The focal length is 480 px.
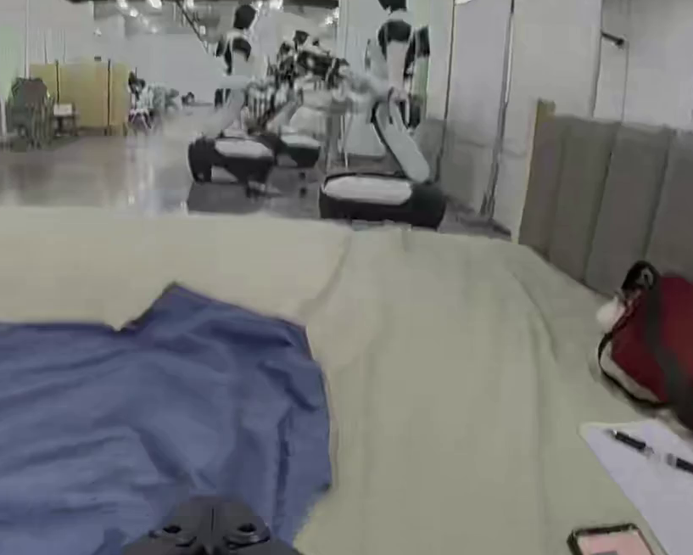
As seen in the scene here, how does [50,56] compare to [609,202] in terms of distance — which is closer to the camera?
[609,202]

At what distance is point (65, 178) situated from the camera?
12.901 feet

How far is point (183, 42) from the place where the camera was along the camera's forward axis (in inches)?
273.45

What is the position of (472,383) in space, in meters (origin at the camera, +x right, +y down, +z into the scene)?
(0.151, 0.120, 0.552)

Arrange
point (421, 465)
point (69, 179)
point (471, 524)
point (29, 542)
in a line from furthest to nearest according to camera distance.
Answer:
point (69, 179) → point (421, 465) → point (471, 524) → point (29, 542)

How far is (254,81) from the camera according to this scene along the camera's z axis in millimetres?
3605

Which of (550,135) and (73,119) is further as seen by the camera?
(73,119)

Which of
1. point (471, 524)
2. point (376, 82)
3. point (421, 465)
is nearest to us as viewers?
point (471, 524)

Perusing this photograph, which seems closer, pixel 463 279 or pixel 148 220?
pixel 463 279

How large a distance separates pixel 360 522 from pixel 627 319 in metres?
0.541

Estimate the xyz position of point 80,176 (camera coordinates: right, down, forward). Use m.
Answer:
(-2.512, -1.022, 4.067)

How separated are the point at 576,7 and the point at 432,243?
2278mm

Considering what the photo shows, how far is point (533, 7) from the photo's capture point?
9.243ft

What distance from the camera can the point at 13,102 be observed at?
210.57 inches

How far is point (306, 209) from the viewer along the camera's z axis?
3392 millimetres

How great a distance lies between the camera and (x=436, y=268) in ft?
3.127

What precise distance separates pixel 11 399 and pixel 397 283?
62.9 centimetres

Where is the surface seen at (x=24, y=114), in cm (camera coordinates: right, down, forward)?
(-437.6, -241.6, 544.6)

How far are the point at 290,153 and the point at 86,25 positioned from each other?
4.887 metres

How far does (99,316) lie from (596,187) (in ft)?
3.164

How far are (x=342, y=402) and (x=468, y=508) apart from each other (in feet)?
0.551

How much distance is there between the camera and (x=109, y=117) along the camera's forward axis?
6747 millimetres

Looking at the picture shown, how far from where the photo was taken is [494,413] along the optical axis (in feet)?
1.640
